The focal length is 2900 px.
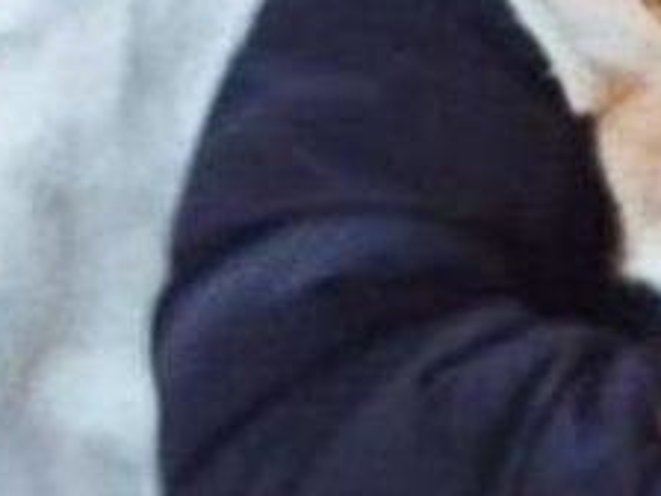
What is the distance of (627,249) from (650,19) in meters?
0.06

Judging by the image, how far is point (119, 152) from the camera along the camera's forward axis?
142cm

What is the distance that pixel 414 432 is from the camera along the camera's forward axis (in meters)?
0.67

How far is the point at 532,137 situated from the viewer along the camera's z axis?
2.38 feet

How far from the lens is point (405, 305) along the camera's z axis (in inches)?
27.2

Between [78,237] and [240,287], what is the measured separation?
724 mm

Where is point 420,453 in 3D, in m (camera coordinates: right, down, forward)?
(0.02, 0.05, 0.67)

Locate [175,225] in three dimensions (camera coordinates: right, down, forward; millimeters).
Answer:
(-39, -6, 751)

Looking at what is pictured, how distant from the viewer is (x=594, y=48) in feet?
2.29

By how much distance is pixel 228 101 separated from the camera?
0.75m

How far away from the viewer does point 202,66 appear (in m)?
1.40

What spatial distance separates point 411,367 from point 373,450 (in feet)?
0.07

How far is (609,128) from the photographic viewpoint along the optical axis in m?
0.70

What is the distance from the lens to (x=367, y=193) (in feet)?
2.33

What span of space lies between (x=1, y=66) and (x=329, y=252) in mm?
754

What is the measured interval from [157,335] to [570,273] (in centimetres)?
10

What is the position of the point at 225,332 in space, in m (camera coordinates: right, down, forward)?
(-0.02, 0.02, 0.70)

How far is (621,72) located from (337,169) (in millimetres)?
73
